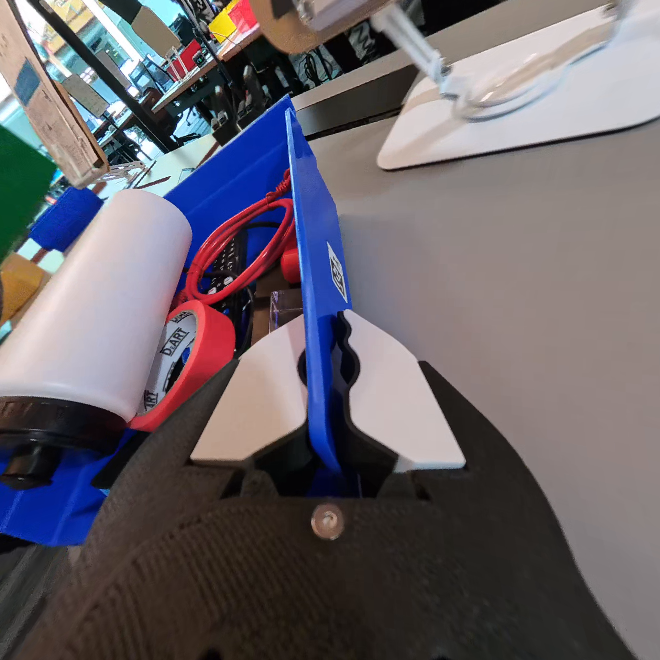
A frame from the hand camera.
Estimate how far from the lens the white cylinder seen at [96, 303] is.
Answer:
0.179 meters.
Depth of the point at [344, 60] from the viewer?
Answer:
1.834 meters.
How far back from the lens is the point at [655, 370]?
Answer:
0.127 meters.
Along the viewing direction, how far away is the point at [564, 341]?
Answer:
0.150 meters.
